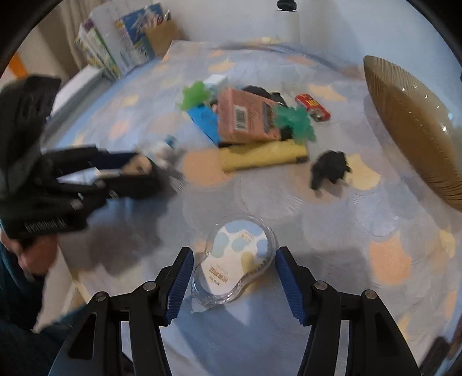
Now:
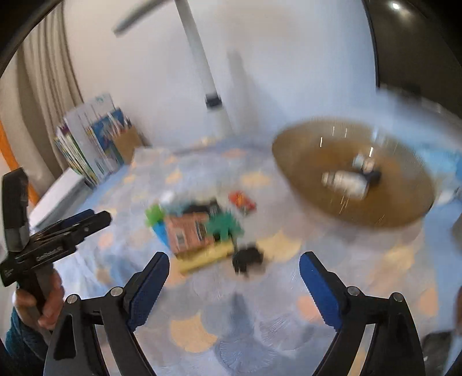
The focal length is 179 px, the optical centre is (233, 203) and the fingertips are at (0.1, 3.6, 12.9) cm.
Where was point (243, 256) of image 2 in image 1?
[334, 160]
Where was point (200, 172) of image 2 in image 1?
[259, 65]
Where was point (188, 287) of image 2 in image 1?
[233, 193]
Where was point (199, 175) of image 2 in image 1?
[258, 68]
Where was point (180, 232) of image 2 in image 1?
[241, 111]
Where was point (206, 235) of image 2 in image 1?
[273, 126]
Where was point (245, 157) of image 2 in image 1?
[315, 67]
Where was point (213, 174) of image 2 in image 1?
[277, 70]
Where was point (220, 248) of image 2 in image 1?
[288, 149]
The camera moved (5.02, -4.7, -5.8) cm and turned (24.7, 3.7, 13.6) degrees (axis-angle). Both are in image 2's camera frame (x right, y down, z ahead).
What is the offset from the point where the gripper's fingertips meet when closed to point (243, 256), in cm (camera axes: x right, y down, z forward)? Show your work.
Same point in image 1: (334, 160)
Lens distortion: too large to triangulate
Estimated depth: about 17.7 cm
Right of the camera = (x - centre x) * depth / focal length = (243 - 233) * 17.7 / 179 = 1.0 cm
Down from the camera = (y - centre y) * depth / focal length = (256 - 203) * 17.7 / 179 = 5.2 cm
From the fingertips = (right, down, depth) - fingertips = (1.0, 5.2, 17.7) - (0.1, 3.6, 12.9) = (0.9, 1.6, 4.8) cm
Between the fingers? no
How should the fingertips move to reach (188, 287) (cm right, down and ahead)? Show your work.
Same point in image 1: (233, 193)
Lens distortion: too large to triangulate
Estimated depth: about 19.5 cm
Right of the camera: about -5.4 cm
Down from the camera: about 10.1 cm
From the fingertips = (right, down, depth) - fingertips = (-5.4, 10.1, 19.5) - (0.1, 3.6, 12.9) = (-5.5, 6.5, 6.6) cm
Between the fingers? no
